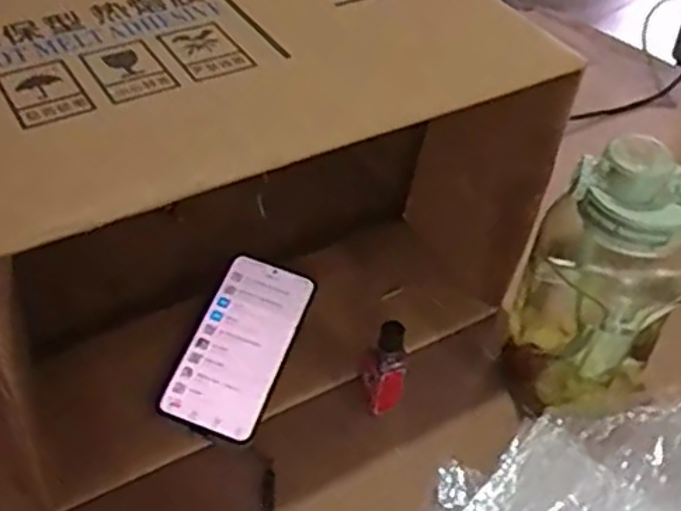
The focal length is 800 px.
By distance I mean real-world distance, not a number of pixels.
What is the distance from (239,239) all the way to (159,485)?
20.1cm

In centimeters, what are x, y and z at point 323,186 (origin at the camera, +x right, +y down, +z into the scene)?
(-1.4, -5.6, 64.7)

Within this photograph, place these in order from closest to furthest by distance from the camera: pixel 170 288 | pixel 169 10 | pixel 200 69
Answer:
pixel 200 69, pixel 169 10, pixel 170 288

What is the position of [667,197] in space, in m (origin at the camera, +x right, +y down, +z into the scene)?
(0.203, -0.036, 0.514)

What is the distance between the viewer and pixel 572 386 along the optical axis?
23.50 inches

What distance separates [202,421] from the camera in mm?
571

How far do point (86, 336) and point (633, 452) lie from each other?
0.414 meters

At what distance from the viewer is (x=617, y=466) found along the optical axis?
0.557 meters

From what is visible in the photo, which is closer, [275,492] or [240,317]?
[275,492]

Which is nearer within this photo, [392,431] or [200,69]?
[200,69]

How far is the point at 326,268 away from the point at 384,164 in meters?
0.099

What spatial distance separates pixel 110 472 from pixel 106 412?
0.143ft

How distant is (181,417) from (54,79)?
25.2cm

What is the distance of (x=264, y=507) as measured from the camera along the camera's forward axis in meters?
0.553

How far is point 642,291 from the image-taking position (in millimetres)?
548

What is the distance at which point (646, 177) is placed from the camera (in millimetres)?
508

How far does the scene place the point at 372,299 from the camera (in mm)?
678

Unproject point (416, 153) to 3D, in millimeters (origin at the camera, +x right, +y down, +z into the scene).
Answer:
(63, -86, 687)

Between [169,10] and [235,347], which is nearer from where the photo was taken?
[169,10]

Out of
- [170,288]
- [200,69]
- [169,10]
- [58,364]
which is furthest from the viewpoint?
[170,288]

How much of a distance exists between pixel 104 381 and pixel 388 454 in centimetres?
21.6

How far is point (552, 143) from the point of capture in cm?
60.0

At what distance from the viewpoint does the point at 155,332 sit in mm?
608
